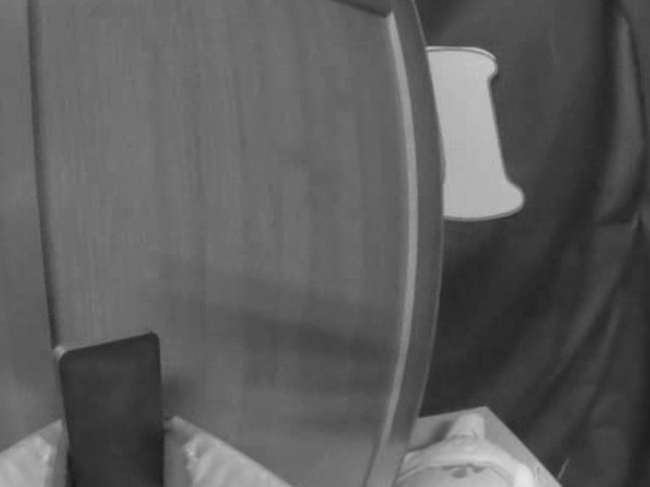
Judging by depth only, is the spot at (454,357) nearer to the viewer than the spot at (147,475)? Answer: No
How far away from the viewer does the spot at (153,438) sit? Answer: Approx. 4.6 inches
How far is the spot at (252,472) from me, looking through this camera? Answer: Approx. 4.3 inches
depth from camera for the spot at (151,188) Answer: Approx. 5.1 inches
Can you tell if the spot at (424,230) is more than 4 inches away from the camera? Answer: Yes
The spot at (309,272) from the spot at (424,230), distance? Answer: Approx. 3.1 inches
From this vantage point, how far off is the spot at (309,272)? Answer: Approx. 7.1 inches
